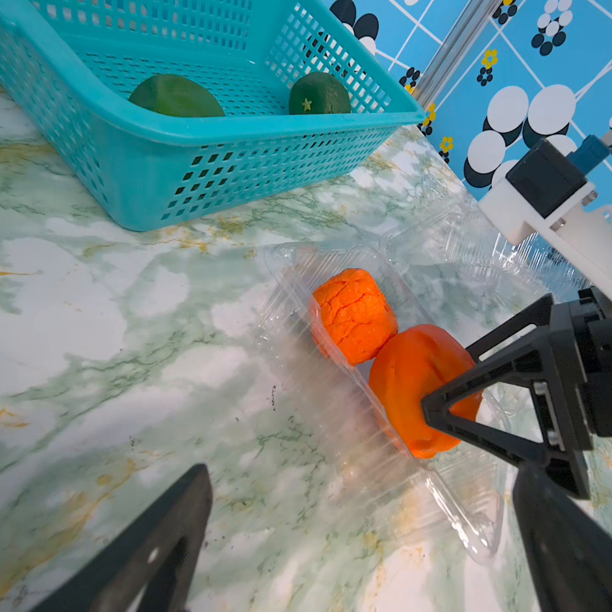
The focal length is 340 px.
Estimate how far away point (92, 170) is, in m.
0.203
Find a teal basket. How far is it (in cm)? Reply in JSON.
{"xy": [69, 54], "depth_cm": 14.0}
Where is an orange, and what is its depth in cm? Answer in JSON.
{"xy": [423, 358], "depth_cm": 22.7}
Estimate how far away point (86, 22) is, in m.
0.292
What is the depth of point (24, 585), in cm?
12.6
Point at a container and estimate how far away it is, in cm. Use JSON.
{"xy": [453, 485], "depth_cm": 25.6}
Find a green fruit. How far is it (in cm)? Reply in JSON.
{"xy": [168, 94], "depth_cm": 22.5}
